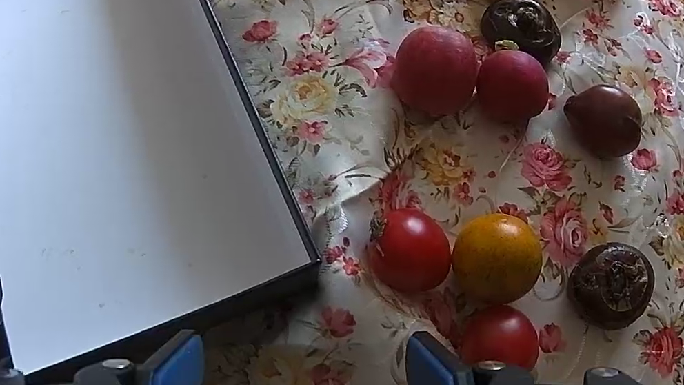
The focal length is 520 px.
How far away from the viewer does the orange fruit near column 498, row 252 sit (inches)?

7.8 in

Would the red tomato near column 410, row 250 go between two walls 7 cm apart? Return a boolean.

true

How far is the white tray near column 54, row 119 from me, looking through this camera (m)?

0.251 m

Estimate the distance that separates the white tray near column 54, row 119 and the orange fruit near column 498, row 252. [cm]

23.1 cm

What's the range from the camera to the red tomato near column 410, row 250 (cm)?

20.6 cm

